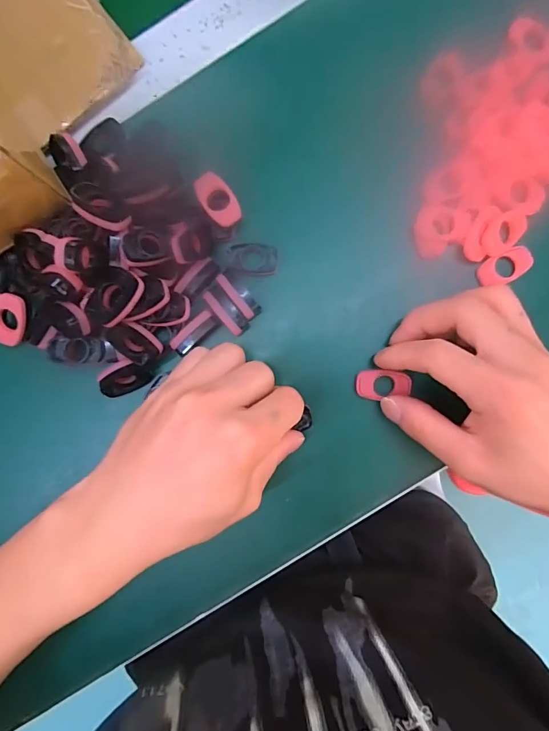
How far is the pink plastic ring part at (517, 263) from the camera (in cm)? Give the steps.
Edge pixels: (477, 279), (532, 256)
Physical span ≈ 3.7 cm
Span in the image = sqrt((532 - 477)^2 + (279 - 256)^2) = 60 px
Focal length ≈ 430 px
Distance = focal length * physical span / span in the image = 430 * 3.7 / 60 = 26.5 cm
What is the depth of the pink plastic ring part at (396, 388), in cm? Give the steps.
Edge pixels: (354, 384), (412, 384)
Physical span ≈ 3.5 cm
Span in the image = 412 - 354 = 58 px
Distance = focal length * physical span / span in the image = 430 * 3.5 / 58 = 25.9 cm
